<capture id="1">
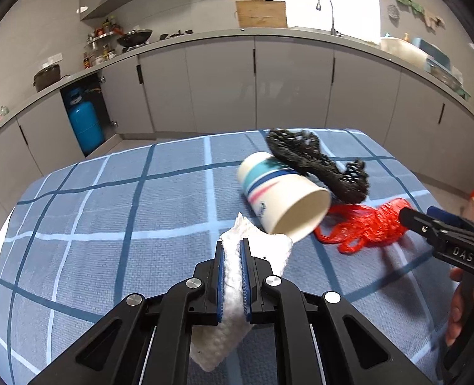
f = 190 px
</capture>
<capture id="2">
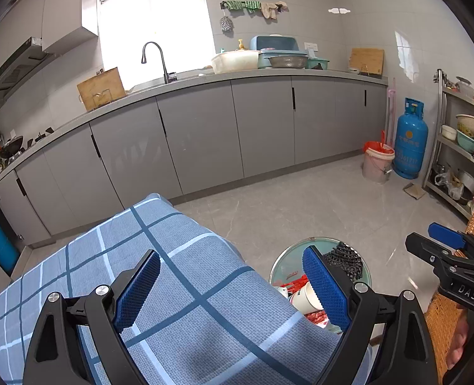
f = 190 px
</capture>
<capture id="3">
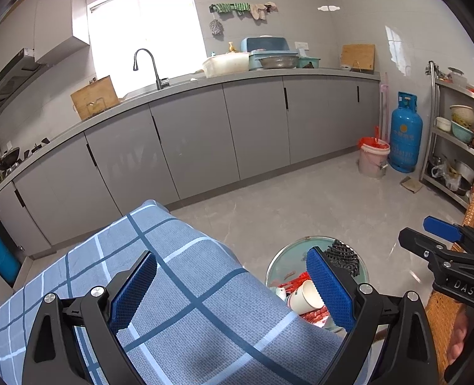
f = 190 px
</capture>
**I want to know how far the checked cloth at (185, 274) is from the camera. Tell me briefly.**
0.277 m.

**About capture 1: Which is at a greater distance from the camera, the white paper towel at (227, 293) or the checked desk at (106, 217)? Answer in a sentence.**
The checked desk is deeper.

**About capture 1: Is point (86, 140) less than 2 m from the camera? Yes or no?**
Yes

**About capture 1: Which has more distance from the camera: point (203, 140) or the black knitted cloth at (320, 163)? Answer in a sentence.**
Point (203, 140) is further away.

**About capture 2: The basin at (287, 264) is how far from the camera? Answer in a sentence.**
Its depth is about 0.411 m.

